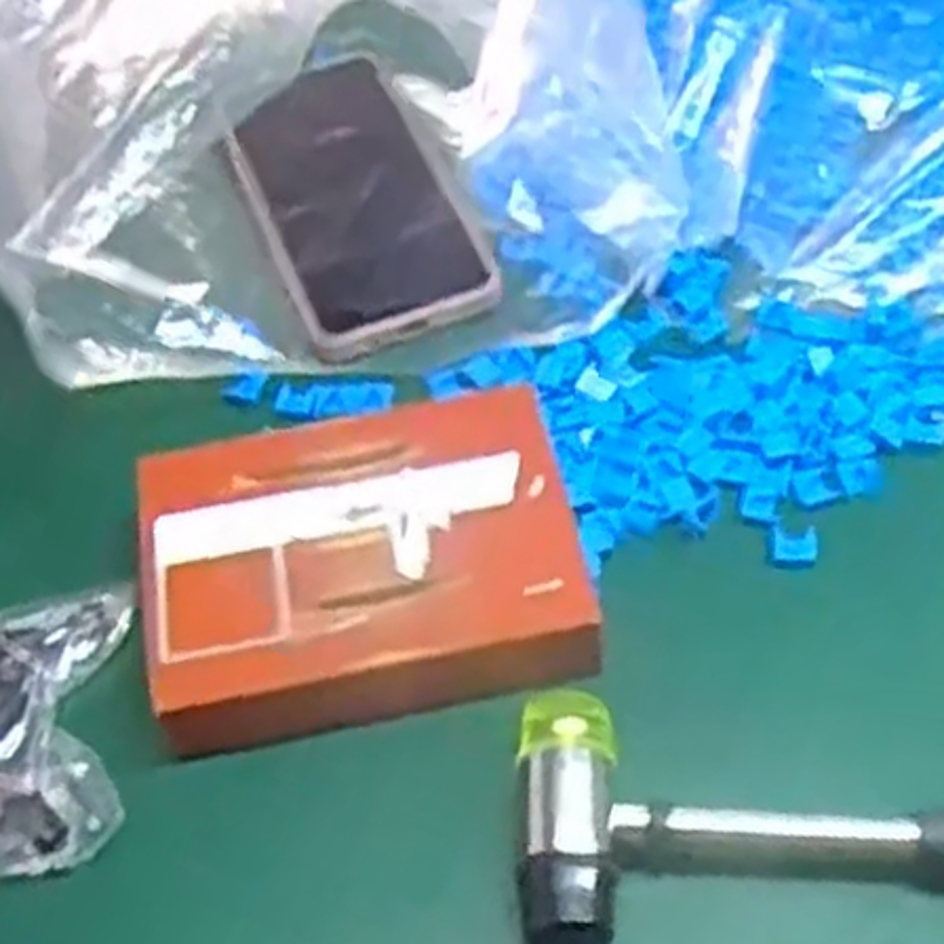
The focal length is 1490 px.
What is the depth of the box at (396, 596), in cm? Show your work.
Opposite edges: (140, 616), (578, 528)
True span ≈ 14.6 cm
Apparent span = √((578 - 140)² + (616 - 528)²) = 447 px
Distance = focal length × true span / apparent span = 1490 × 14.6 / 447 = 48.7 cm
